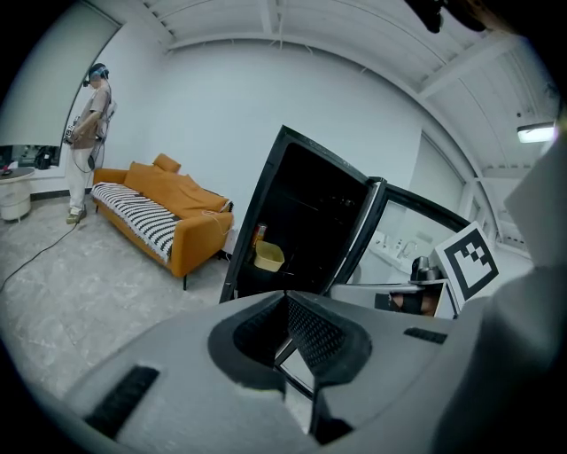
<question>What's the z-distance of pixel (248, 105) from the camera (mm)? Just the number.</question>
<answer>1016</answer>
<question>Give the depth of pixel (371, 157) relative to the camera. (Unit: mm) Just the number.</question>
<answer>1065</answer>
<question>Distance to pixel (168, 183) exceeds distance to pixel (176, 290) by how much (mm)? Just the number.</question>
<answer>270</answer>
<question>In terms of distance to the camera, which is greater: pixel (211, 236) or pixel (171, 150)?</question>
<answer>pixel (171, 150)</answer>
